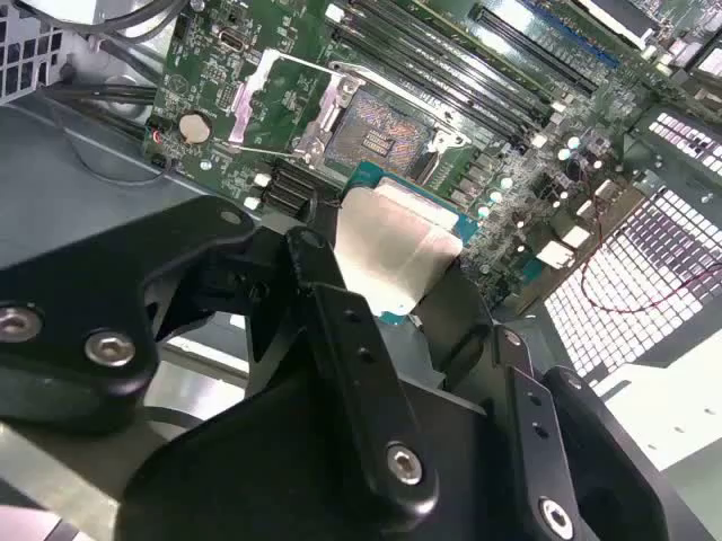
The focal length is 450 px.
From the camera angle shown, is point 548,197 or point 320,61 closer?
point 320,61

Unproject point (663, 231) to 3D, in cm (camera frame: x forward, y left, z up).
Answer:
(26.5, -18.3, 2.2)

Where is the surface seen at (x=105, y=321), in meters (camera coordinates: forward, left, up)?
(0.062, 0.035, -0.007)

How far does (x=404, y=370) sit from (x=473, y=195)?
135 mm

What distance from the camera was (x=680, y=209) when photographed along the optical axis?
26.1 cm

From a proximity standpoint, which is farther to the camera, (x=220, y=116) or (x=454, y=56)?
(x=220, y=116)

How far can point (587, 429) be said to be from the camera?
3.90 inches

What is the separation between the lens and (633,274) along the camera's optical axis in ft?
0.90

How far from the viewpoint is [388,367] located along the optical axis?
7.7 cm

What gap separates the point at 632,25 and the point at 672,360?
0.16 meters

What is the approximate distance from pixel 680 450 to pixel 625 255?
41.2 centimetres

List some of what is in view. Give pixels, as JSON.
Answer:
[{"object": "thin wire lever", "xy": [258, 150]}, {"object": "cpu cover", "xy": [245, 102]}]

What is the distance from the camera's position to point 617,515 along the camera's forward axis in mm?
86

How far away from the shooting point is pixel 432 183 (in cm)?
32.2

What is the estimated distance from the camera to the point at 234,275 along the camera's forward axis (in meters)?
0.10

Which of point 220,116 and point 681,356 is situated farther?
point 220,116

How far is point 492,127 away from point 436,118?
3.9cm

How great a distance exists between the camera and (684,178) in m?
0.27
